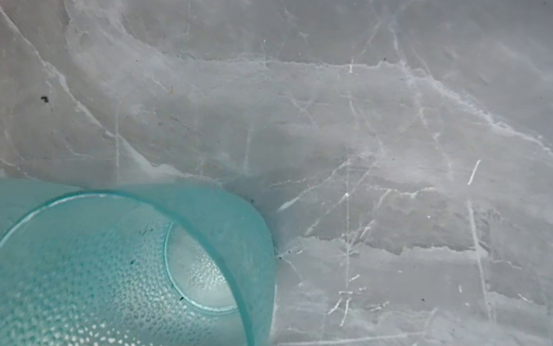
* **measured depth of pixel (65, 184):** 24.2 cm
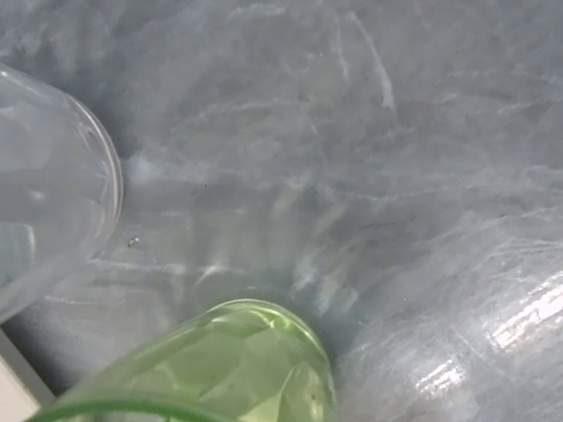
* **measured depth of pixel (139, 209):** 16.3 cm
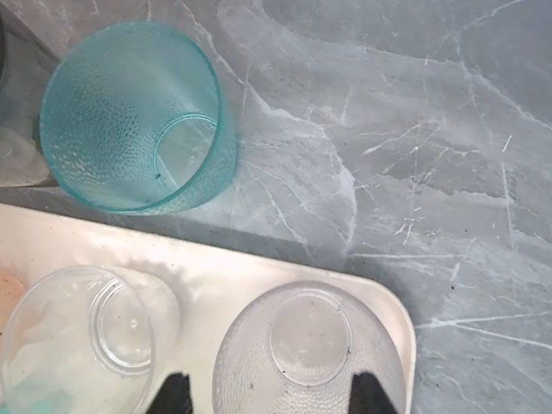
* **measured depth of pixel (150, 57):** 20.0 cm
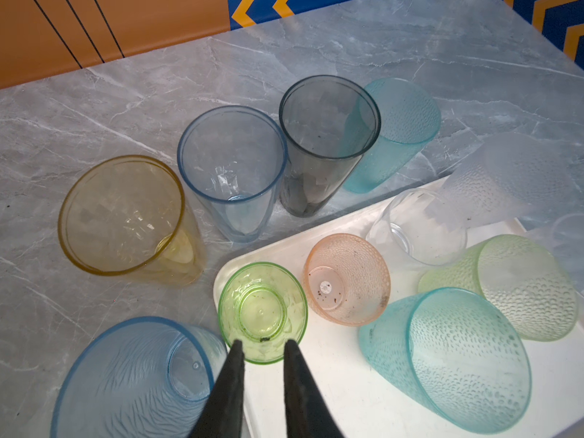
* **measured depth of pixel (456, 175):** 29.5 cm
